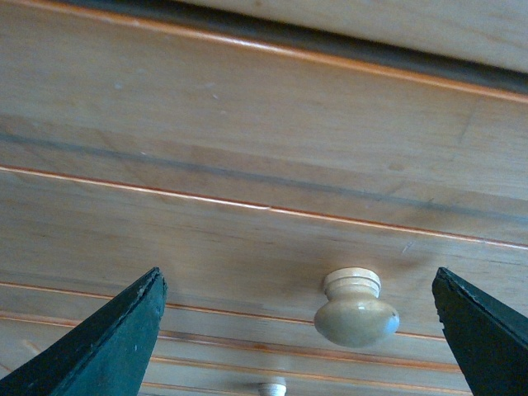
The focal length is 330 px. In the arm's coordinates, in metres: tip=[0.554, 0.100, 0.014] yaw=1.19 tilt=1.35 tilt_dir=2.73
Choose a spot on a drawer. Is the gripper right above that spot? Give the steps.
Drawer: pixel (248, 232)
Where the gripper would land: (290, 275)
Offset right in the picture ≈ -0.014 m
Offset up in the picture ≈ 0.005 m
Picture right, in the arm's axes = (cos(yaw), sin(yaw)) = (cos(1.19), sin(1.19)) = (0.372, 0.928)
Picture up, in the arm's axes = (-sin(yaw), cos(yaw)) = (-0.928, 0.372)
Move = offset right · picture right + offset up · picture up = -0.014 · (0.372, 0.928) + 0.005 · (-0.928, 0.372) = (-0.010, -0.011) m
Target = tip + move = (0.554, 0.100) + (-0.010, -0.011) = (0.544, 0.089) m
Distance to move = √((-0.010)² + (-0.011)²) = 0.015 m
Lined up (within 0.02 m)? 0.015 < 0.02, so yes
